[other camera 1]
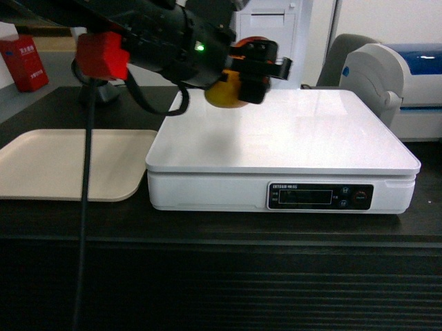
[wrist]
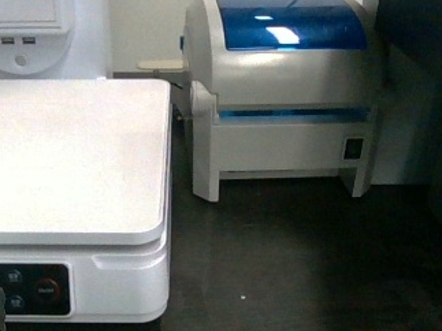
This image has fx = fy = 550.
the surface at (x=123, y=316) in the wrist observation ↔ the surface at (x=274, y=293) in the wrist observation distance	0.126 m
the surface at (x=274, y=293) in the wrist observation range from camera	0.430 m
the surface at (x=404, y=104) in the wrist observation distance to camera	0.522 m
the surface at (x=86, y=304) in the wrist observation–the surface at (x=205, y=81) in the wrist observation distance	0.227 m
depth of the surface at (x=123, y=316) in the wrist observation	0.361 m
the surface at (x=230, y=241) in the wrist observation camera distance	0.487 m
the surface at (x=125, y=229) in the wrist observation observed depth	0.345 m
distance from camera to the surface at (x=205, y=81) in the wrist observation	0.490 m
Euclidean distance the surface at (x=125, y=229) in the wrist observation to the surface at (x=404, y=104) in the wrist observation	0.304 m
